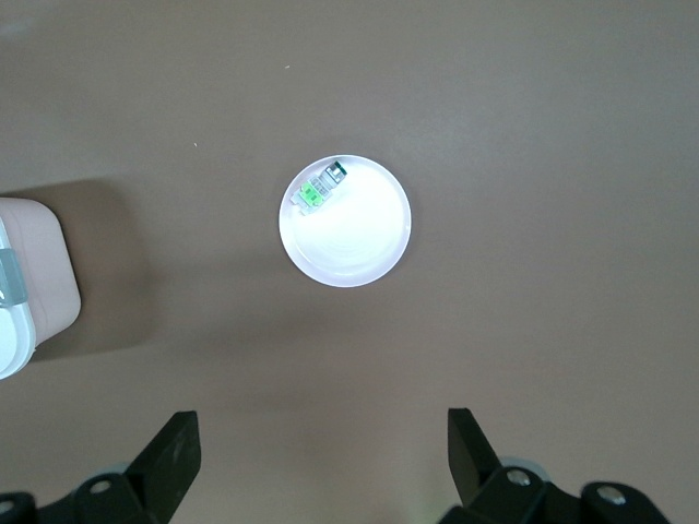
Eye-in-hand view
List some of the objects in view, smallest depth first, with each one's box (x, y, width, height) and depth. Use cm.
- white plastic container: [0, 198, 81, 182], 53.3 cm
- white plate: [280, 155, 131, 132], 60.7 cm

